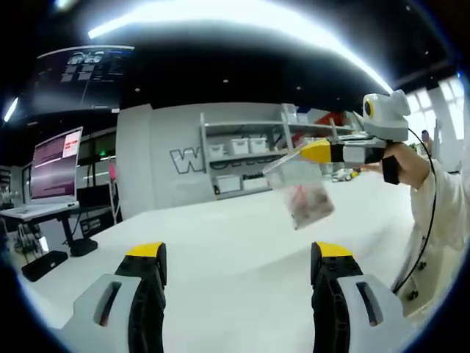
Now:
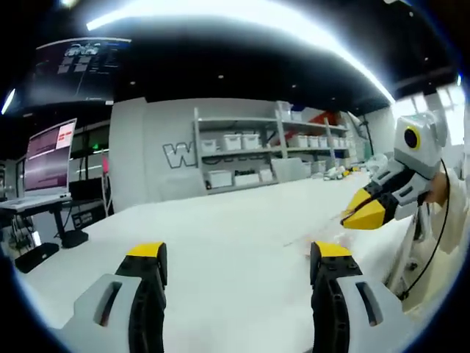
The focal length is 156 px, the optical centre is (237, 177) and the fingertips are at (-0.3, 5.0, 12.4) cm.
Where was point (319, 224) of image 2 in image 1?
[327, 227]
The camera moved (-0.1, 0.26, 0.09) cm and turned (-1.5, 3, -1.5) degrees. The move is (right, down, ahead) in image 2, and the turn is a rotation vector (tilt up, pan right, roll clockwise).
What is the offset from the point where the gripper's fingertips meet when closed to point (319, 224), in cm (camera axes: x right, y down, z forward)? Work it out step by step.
In image 1: (327, 227)
Lens distortion: too large to triangulate
Depth by eye ~ 29.3 cm
Right of the camera ~ 17.7 cm
Down from the camera ~ 10.2 cm
From the fingertips = (right, down, depth) - fingertips = (17.7, 10.2, 29.3) - (-0.3, 5.0, 12.4) = (18.0, 5.2, 16.9) cm
Between the fingers? no
